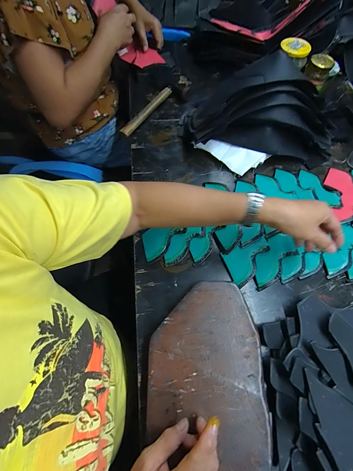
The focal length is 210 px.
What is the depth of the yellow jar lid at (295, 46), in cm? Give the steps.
Edges: (280, 48), (311, 48)
Physical size ≈ 7.4 cm
Size in pixels = 311 − 280 = 31 px
Depth = focal length × physical size ÷ size in pixels = 210 × 7.4 ÷ 31 = 50.1 cm
